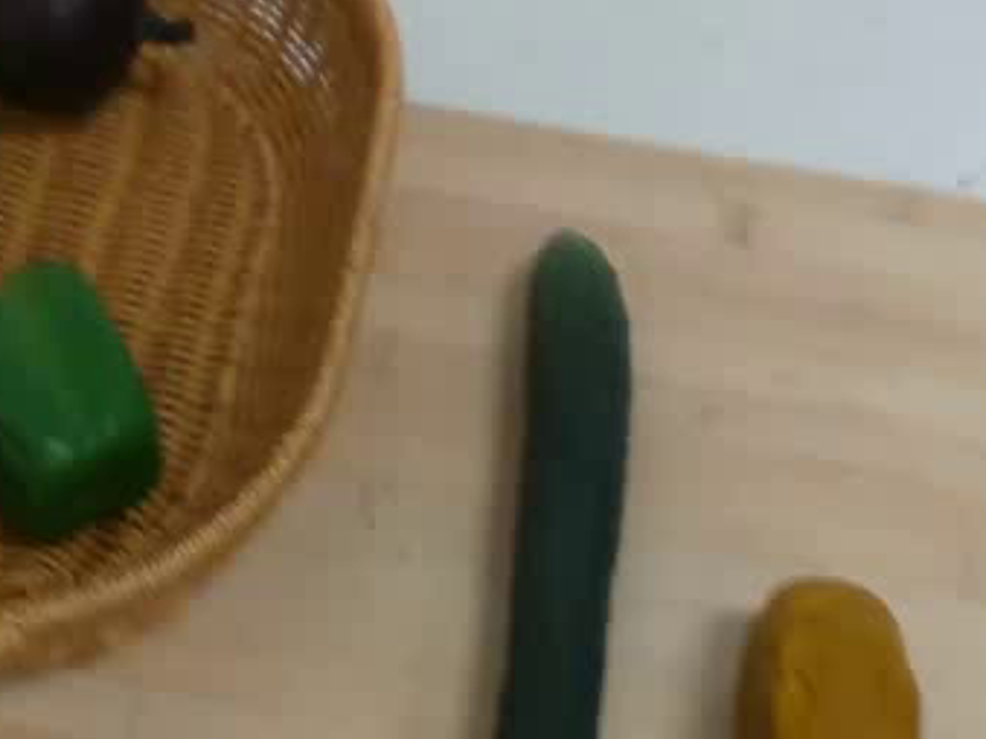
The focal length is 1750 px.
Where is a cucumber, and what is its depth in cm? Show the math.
Pixel: (577, 394)
Edge pixels: (511, 653), (603, 663)
Span in the image = √((603 - 511)² + (663 - 653)²) = 93 px
Actual span ≈ 3.1 cm
Depth = focal length × actual span / span in the image = 1750 × 3.1 / 93 = 58.3 cm
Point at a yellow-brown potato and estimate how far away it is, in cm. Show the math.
Pixel: (830, 708)
Edge pixels: (737, 717), (920, 717)
Span in the image = 920 - 737 = 183 px
Actual span ≈ 5.6 cm
Depth = focal length × actual span / span in the image = 1750 × 5.6 / 183 = 53.6 cm
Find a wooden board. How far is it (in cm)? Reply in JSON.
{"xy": [946, 402], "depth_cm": 66.6}
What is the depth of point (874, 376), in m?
0.671
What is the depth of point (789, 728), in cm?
54.5
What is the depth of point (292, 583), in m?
0.620
